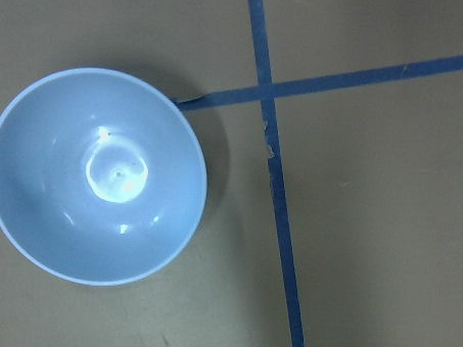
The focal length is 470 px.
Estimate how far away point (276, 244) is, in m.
0.369
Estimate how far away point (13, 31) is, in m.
0.324
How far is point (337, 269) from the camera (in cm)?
37.6
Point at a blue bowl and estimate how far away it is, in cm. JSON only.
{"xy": [95, 167], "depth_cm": 34.6}
